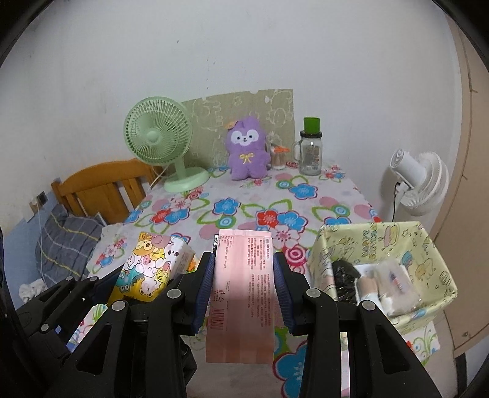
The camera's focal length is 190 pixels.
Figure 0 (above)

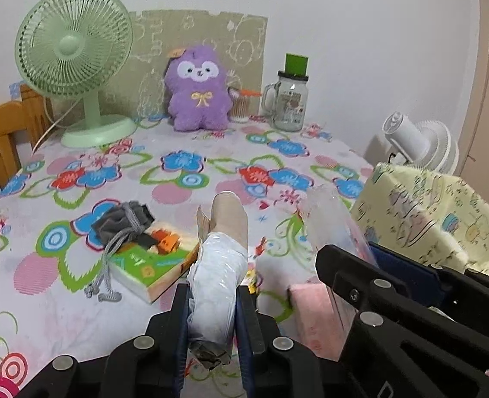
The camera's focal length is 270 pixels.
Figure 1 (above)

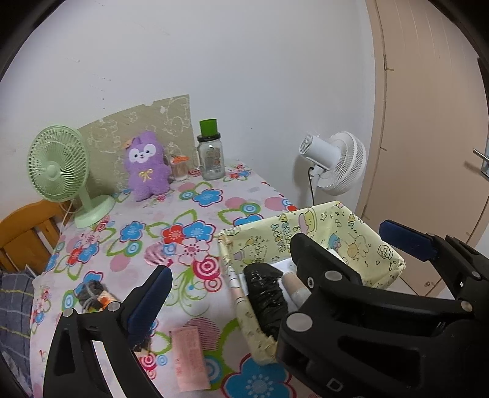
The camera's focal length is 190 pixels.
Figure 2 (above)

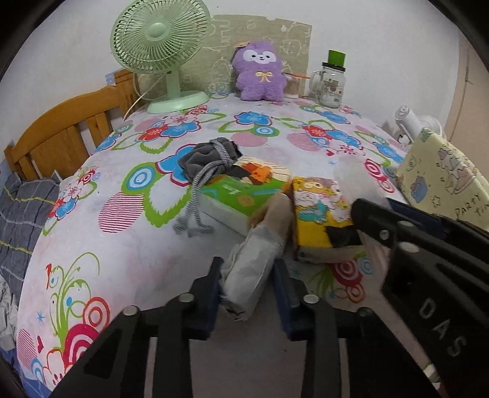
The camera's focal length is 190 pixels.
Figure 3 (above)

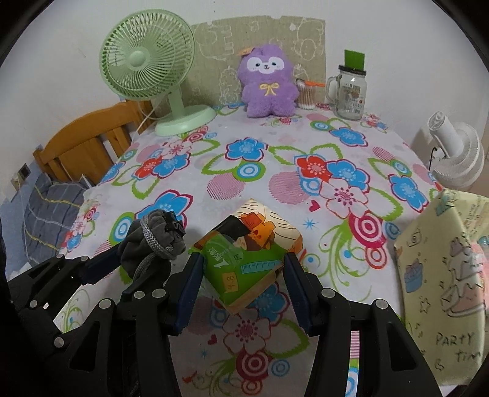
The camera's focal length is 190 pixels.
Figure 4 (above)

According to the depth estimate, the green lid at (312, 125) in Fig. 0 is 510 millimetres from the camera.
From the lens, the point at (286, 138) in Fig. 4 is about 339 millimetres away.
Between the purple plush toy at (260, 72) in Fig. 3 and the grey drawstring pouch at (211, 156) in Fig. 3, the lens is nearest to the grey drawstring pouch.
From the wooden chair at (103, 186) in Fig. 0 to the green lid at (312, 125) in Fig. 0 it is 1004 millimetres.
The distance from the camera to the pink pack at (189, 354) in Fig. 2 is 181 millimetres.
